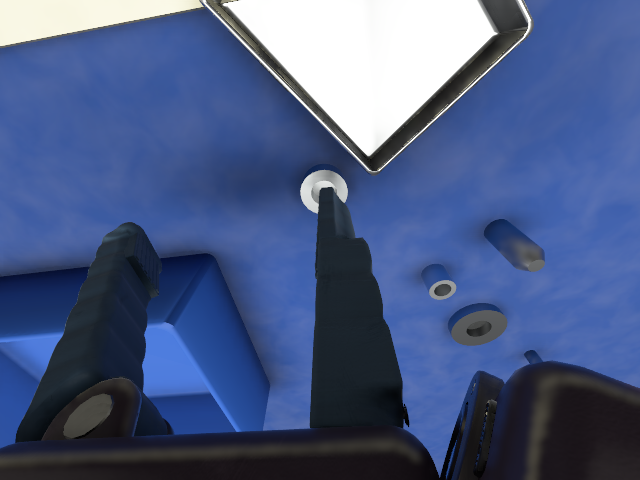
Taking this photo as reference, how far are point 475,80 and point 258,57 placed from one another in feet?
0.465

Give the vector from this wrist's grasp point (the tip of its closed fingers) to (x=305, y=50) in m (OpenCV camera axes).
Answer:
(-0.012, -0.116, 0.000)

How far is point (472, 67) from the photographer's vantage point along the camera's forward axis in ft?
0.616

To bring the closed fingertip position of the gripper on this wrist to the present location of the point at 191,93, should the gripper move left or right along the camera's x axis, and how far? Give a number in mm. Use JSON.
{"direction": "left", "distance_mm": 103}

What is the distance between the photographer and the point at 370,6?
179mm

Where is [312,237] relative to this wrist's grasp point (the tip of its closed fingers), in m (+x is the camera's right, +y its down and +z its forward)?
(-0.009, 0.018, 0.089)

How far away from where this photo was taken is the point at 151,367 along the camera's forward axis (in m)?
0.399

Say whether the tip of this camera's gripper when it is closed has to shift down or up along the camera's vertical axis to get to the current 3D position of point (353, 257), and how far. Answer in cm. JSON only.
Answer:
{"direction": "down", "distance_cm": 2.8}

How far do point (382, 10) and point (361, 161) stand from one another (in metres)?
0.099

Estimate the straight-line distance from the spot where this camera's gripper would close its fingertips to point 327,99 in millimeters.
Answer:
91

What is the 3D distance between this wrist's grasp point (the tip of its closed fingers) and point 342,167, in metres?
0.069

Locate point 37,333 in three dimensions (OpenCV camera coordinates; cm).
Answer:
(-23.2, 7.7, 21.8)

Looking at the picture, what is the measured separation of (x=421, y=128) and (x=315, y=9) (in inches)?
4.25

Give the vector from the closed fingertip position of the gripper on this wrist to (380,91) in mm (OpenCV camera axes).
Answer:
(45, -94, 13)

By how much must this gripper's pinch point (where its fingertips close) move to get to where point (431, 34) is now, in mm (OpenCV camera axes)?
(77, -123, -6)

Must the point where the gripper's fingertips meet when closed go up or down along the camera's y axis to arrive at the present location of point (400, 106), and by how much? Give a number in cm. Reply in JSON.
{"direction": "up", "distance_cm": 8.5}

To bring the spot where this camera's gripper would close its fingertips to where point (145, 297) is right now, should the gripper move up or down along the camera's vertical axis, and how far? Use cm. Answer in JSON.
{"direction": "down", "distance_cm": 5.4}

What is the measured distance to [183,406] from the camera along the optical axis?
1.372ft

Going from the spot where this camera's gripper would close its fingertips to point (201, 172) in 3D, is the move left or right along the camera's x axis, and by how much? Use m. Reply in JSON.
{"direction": "left", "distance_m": 0.111}

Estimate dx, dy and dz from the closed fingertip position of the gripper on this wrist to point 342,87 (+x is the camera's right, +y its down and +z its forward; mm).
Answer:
(16, -96, 12)
